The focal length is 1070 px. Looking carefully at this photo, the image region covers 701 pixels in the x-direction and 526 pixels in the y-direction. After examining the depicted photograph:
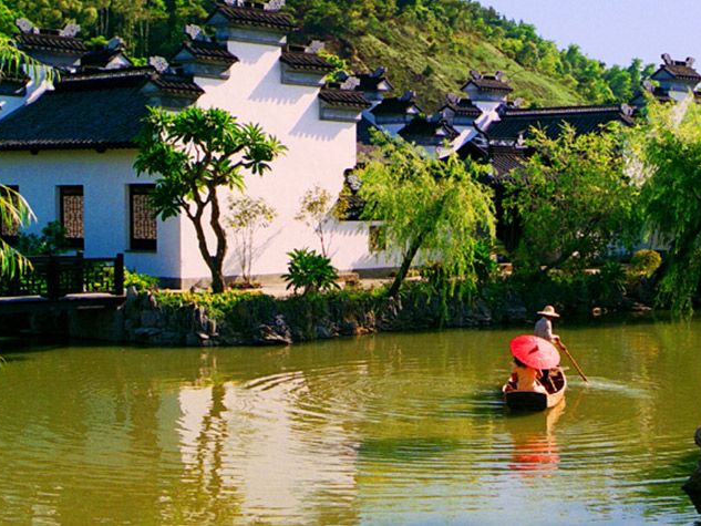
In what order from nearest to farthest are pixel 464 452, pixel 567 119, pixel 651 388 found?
pixel 464 452 → pixel 651 388 → pixel 567 119

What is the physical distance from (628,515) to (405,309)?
12.3 metres

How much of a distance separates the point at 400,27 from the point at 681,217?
185 ft

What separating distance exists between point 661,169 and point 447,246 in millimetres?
5128

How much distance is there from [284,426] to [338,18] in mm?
55297

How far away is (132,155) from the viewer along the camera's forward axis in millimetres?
21636

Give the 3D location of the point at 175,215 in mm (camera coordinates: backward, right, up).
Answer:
(-19108, -3146, 856)

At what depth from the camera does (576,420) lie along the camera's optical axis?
537 inches

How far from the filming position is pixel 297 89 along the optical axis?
23.5 m

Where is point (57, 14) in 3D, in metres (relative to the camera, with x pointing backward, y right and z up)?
(-50.07, -13.87, 11.73)

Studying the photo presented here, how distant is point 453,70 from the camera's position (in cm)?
7034

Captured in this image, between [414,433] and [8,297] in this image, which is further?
[8,297]

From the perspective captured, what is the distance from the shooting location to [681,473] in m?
11.0

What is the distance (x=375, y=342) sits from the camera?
20099mm

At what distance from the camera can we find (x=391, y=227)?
21.7 metres

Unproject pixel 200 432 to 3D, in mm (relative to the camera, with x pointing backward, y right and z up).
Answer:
(-12916, -1816, -2058)

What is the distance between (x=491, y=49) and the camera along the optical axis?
79.7 m

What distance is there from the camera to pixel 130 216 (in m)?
22.1

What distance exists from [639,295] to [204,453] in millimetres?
16046

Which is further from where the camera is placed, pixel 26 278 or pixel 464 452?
pixel 26 278

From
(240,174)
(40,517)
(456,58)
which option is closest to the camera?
(40,517)

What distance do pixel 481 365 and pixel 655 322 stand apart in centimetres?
702

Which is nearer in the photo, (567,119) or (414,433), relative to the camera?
(414,433)
